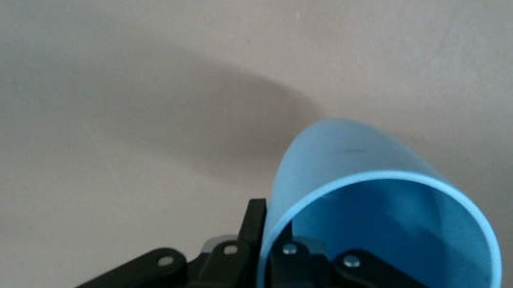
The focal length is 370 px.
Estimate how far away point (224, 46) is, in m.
0.254
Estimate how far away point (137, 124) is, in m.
0.263
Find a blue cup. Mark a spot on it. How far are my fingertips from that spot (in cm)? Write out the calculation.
Where the fingertips would meet: pixel (269, 236), depth ≈ 16.4 cm
Blue cup: pixel (415, 221), depth ≈ 17.9 cm
Ahead = object depth - fingertip depth = 17.9 - 16.4 = 1.5 cm
Right of the fingertips ≈ 7.0 cm
Down from the fingertips ≈ -0.2 cm
Straight-line distance = √(ahead² + right² + down²) = √(1.5² + 7.0² + (-0.2)²) = 7.2 cm
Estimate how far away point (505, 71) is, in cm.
26.0
